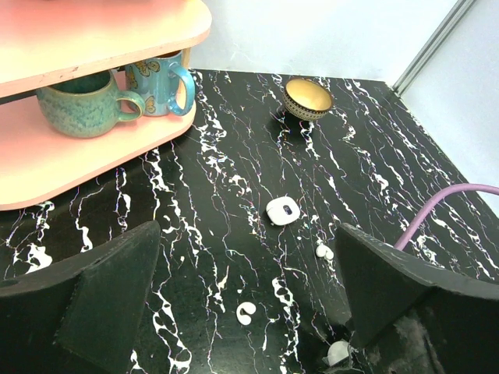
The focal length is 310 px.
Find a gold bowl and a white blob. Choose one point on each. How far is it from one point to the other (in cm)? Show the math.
Gold bowl: at (307, 100), depth: about 66.9 cm
White blob: at (246, 307), depth: about 40.4 cm
Gap in the image plane: about 37.6 cm
Depth gap = 66.9 - 40.4 = 26.5 cm
Distance = sqrt(gap in the image plane^2 + depth gap^2) = sqrt(37.6^2 + 26.5^2) = 46.0 cm
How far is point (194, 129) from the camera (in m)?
0.573
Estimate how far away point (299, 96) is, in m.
0.667
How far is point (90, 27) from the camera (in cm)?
34.8
